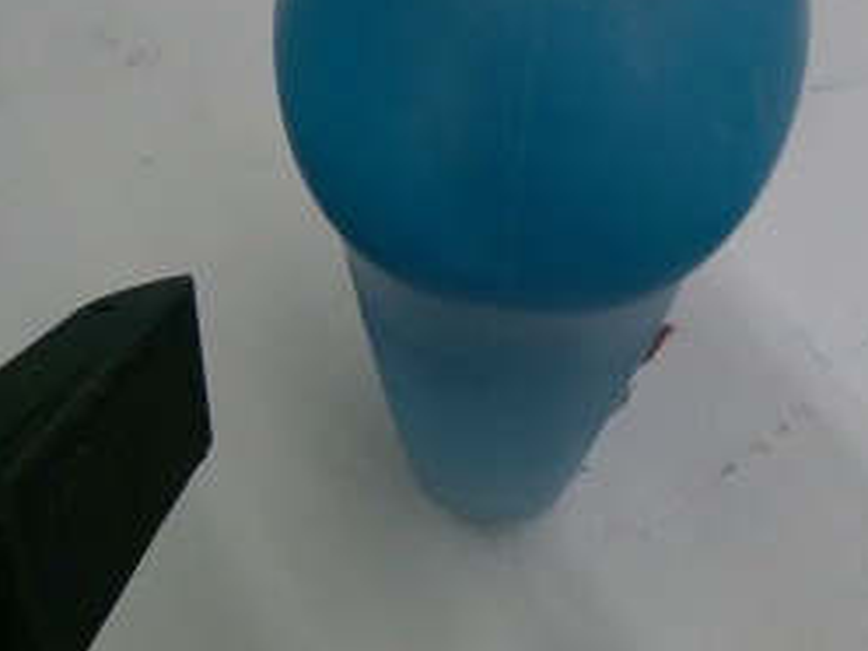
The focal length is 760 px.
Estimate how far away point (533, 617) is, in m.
0.194
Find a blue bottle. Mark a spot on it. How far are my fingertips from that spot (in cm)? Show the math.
Where the fingertips would meet: pixel (542, 305), depth ≈ 11.2 cm
Blue bottle: pixel (537, 173), depth ≈ 6.1 cm
Forward = object depth − fingertip depth = 6.1 − 11.2 = -5.1 cm
Right of the fingertips ≈ -0.4 cm
Down from the fingertips ≈ -1.4 cm
Straight-line distance = √(forward² + right² + down²) = √((-5.1)² + (-0.4)² + (-1.4)²) = 5.3 cm
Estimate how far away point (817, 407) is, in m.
0.218
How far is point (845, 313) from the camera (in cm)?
23.1
